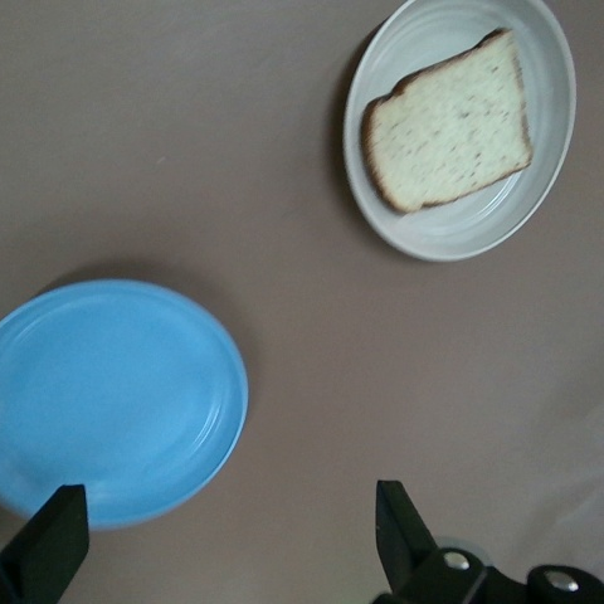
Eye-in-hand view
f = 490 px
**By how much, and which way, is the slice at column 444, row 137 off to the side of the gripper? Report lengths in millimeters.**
About 147 millimeters to the right.

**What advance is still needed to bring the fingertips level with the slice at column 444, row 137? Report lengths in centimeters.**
22.2 centimeters from the fingertips.

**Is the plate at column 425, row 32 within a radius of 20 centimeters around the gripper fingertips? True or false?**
false

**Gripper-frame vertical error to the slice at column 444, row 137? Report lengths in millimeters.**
Move 173 millimeters up.

